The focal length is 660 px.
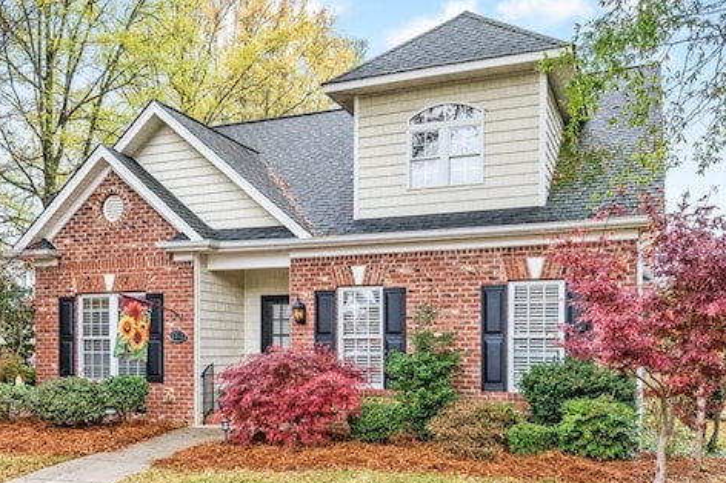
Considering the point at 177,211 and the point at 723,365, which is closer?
the point at 723,365

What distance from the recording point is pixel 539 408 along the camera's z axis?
9008 mm

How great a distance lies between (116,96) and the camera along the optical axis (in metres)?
18.5

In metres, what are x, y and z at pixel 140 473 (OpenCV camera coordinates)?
(-2.67, 2.78, 7.79)

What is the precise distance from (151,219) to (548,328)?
695 centimetres

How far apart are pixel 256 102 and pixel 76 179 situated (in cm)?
1073

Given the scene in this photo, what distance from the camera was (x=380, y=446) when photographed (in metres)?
9.10

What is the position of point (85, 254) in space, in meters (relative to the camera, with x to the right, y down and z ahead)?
(-5.13, 0.24, 12.07)

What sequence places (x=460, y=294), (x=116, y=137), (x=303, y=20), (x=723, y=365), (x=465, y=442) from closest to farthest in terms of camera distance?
(x=723, y=365) → (x=465, y=442) → (x=460, y=294) → (x=116, y=137) → (x=303, y=20)

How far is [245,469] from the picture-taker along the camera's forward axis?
311 inches

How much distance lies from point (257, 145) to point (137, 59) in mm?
5450

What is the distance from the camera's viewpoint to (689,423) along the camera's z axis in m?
7.72

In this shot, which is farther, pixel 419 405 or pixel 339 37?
pixel 339 37

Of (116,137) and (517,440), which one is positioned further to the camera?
(116,137)

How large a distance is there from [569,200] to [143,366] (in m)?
7.71

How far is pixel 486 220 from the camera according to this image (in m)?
10.2

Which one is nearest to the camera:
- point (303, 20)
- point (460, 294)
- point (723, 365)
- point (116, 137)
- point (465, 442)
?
point (723, 365)

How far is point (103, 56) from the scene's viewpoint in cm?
1784

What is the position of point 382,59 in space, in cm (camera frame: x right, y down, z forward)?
(32, -309, 1145)

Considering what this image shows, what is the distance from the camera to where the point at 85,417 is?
407 inches

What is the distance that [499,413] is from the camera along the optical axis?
8.86m

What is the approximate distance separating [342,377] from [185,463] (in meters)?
2.36

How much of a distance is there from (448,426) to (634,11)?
5.30 m
